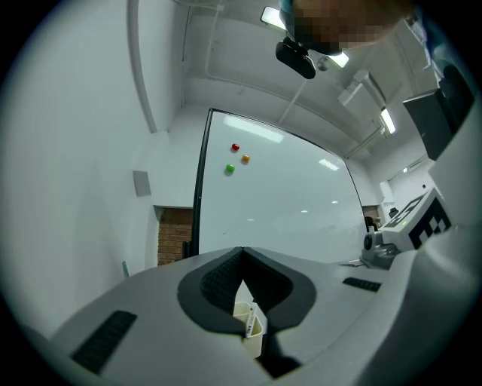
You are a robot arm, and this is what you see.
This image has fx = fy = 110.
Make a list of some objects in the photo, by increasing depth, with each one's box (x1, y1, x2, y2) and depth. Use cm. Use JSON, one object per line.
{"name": "whiteboard", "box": [194, 111, 366, 262], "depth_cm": 38.4}
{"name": "ceiling light", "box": [223, 115, 284, 143], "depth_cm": 46.9}

